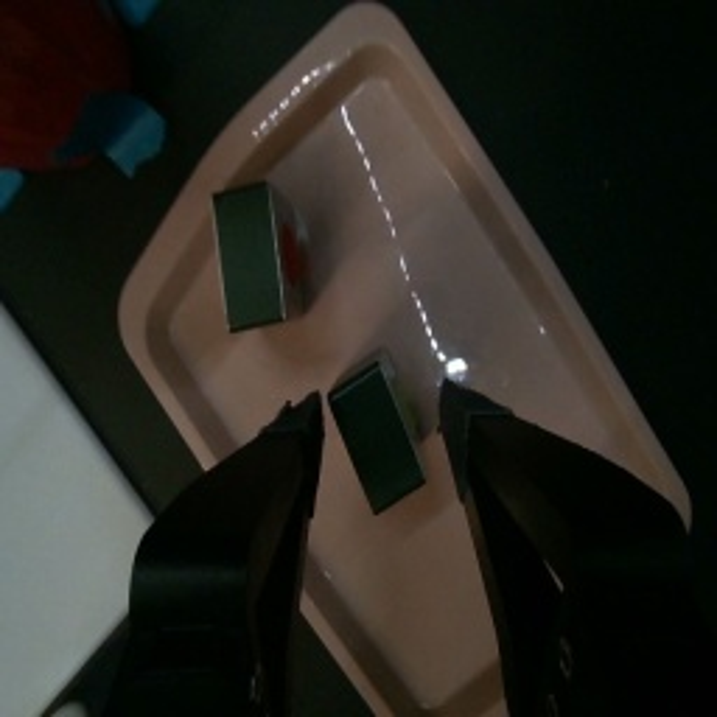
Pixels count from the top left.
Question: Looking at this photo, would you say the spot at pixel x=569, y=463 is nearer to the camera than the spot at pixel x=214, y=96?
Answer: yep

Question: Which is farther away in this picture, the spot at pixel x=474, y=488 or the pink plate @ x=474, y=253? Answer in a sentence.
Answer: Between the spot at pixel x=474, y=488 and the pink plate @ x=474, y=253, the greater distance from the camera belongs to the pink plate @ x=474, y=253.

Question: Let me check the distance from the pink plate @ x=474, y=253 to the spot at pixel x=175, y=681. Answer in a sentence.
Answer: The segment joining the pink plate @ x=474, y=253 and the spot at pixel x=175, y=681 has a length of 18.6 cm.

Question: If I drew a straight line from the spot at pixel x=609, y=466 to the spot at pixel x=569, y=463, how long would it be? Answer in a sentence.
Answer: The actual distance between the spot at pixel x=609, y=466 and the spot at pixel x=569, y=463 is close to 0.7 cm.

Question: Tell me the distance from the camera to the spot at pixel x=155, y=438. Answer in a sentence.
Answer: The spot at pixel x=155, y=438 appears at a camera distance of 22.9 cm.

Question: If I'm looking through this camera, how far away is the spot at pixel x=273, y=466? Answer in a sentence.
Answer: The spot at pixel x=273, y=466 appears at a camera distance of 9.7 cm.

